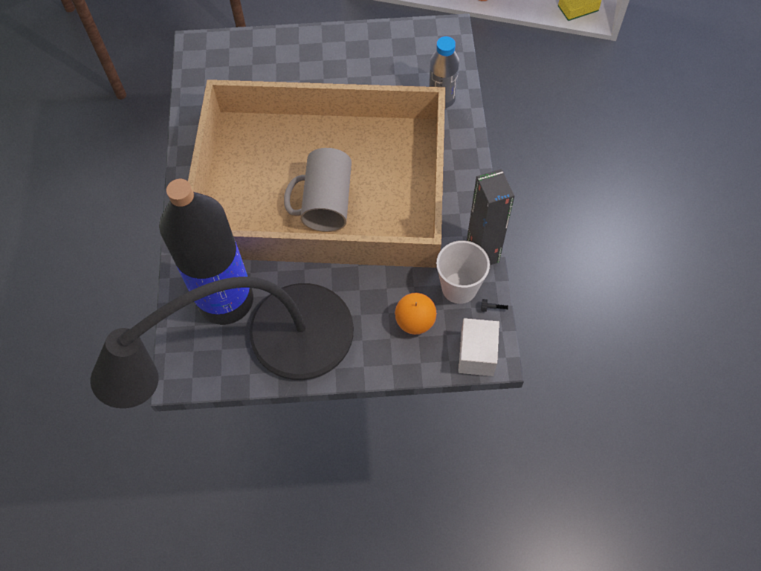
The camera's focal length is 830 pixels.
Q1. hey which is further back, the bottle near [204, 250] or the mug near [323, 190]
A1. The mug

Q2. Q: distance between the mug near [323, 190] and point [610, 398]?
A2. 3 feet

Q3. distance camera point [526, 246]
A3. 7 feet

Q4. What's the range from the camera to the cup near [461, 270]?
A4. 4 feet

Q5. Give me the depth of point [432, 179].
A5. 5 feet

Q6. What distance separates point [502, 162] from the camera?
A6. 7 feet

Q7. Which is the more distant of point [112, 104] and point [273, 115]?
A7. Point [112, 104]

Q8. I want to know how far point [610, 398] is from the camera.
A8. 6 feet

